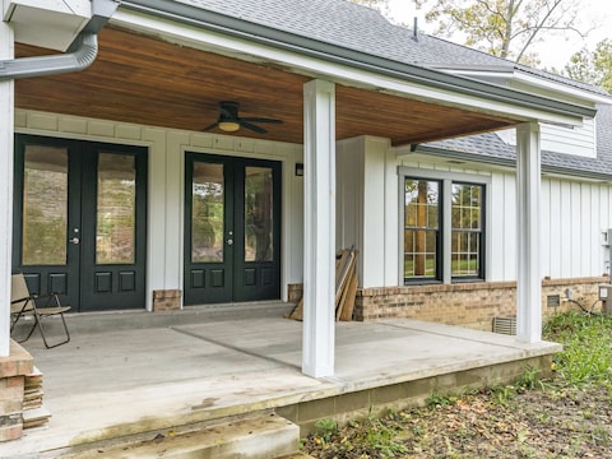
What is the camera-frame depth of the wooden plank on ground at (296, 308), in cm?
677.7
